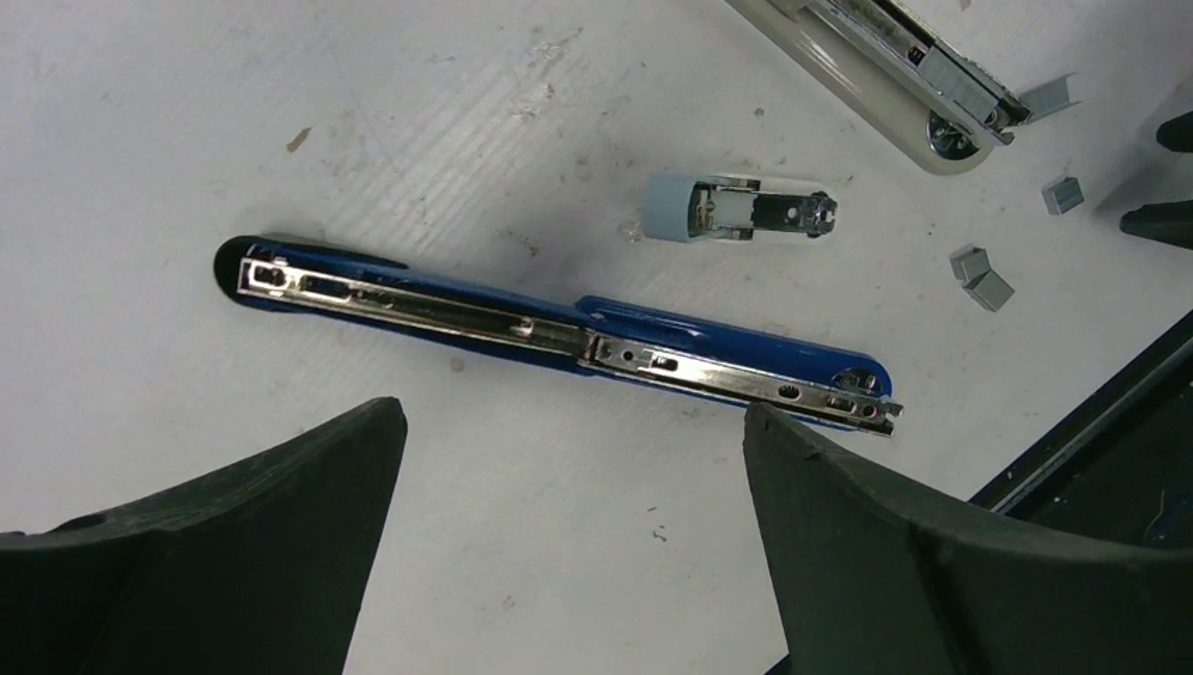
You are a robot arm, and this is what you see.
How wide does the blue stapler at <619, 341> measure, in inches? around 1.0 in
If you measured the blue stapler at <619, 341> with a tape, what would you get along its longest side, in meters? around 0.274 m
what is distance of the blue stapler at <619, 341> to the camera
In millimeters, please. around 246 mm
